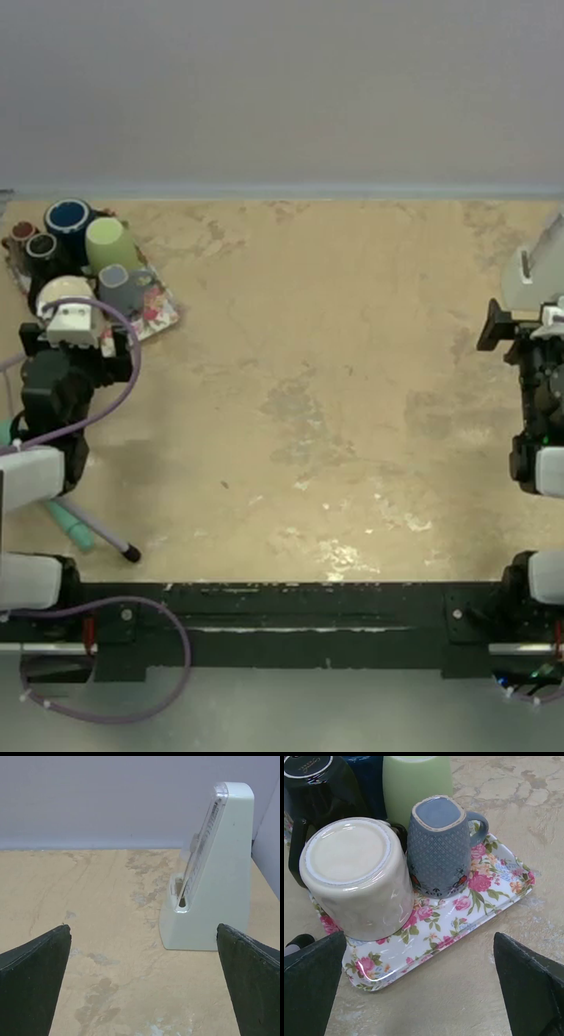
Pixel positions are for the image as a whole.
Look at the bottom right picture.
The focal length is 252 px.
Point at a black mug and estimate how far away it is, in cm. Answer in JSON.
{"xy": [318, 785], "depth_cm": 20.8}
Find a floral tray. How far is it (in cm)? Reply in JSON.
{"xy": [496, 886], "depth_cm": 27.6}
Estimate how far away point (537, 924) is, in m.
0.254
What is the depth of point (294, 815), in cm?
22.4
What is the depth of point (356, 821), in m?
0.208
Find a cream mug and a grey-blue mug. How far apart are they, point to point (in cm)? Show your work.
Cream mug: pixel (357, 878), depth ≈ 18.1 cm
Grey-blue mug: pixel (438, 849), depth ≈ 21.6 cm
Offset across the image ≈ 6.6 cm
Depth offset = 21.6 - 18.1 = 3.5 cm
Distance = sqrt(offset across the image^2 + depth offset^2) = sqrt(6.6^2 + 3.5^2) = 7.5 cm
